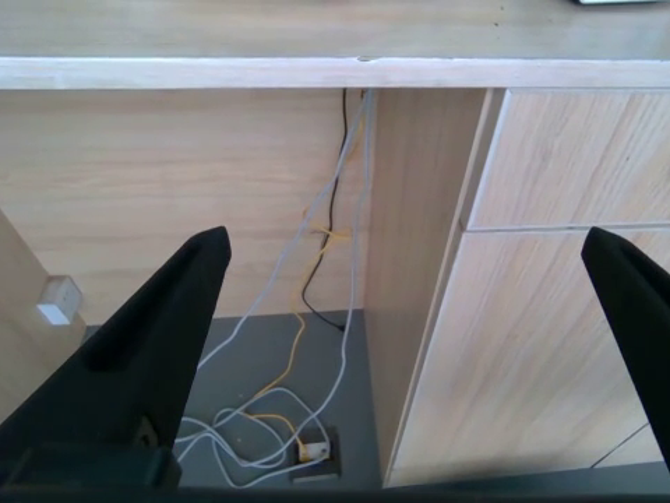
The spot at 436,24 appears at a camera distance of 11 inches.
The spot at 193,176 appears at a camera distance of 36 inches.
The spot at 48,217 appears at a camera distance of 39 inches.
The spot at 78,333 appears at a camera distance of 48 inches.
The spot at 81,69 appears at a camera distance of 10 inches.
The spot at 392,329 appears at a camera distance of 29 inches.
